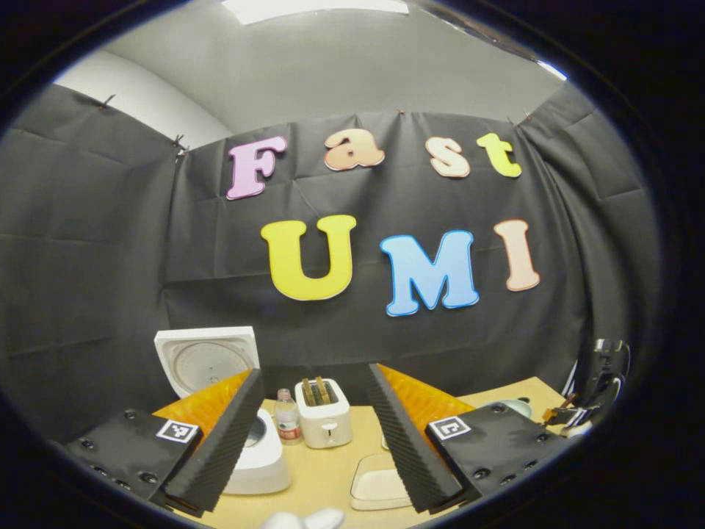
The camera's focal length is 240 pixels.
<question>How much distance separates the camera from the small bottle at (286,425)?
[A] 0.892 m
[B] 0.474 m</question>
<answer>B</answer>
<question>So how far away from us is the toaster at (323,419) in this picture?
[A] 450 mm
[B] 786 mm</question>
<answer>A</answer>
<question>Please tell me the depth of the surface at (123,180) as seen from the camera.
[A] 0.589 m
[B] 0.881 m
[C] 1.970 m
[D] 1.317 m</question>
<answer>A</answer>
